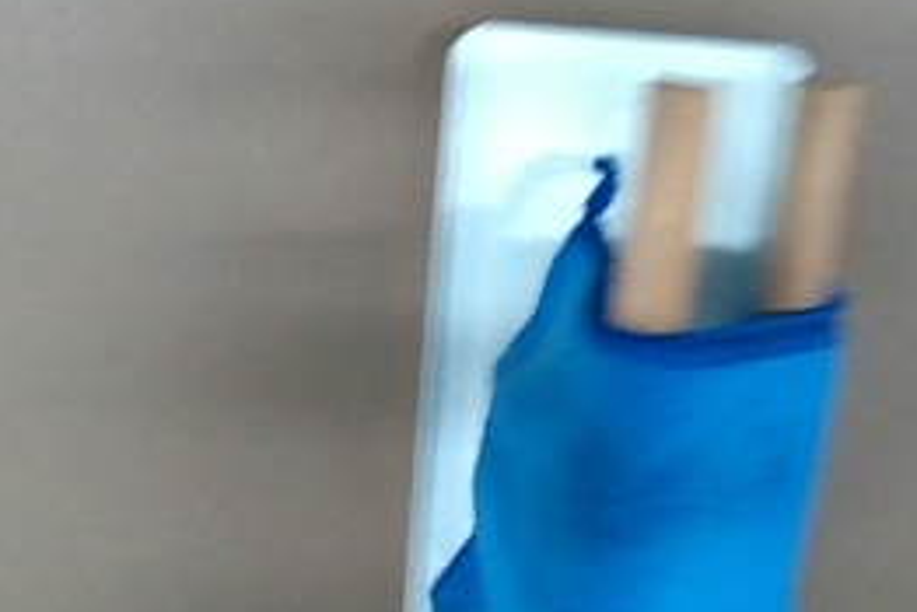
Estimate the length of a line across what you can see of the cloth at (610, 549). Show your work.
Real span ≈ 7.9 cm
Edge pixels: (476, 523), (792, 584)
Apparent span = √((792 − 476)² + (584 − 523)²) = 322 px
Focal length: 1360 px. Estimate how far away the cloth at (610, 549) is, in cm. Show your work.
Depth = focal length × real span ÷ apparent span = 1360 × 7.9 ÷ 322 = 33.4 cm
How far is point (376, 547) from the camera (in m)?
0.442
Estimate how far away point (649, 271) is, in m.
0.286
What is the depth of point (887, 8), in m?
0.413
